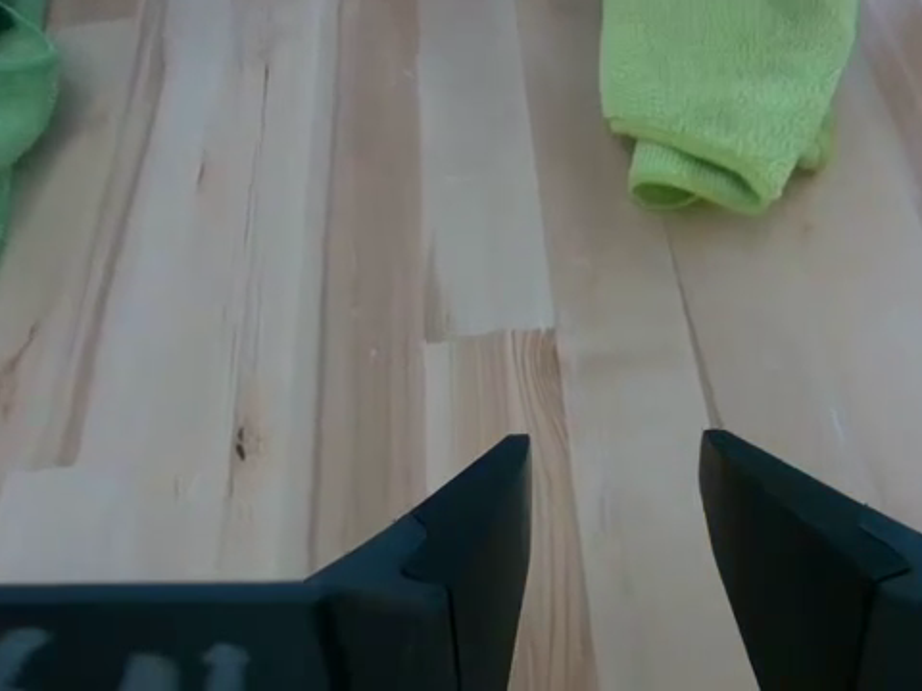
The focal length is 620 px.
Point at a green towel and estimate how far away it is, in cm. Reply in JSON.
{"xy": [723, 68], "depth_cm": 21.8}
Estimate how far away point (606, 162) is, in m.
0.24
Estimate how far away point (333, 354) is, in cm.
20.6
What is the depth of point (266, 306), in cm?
21.5
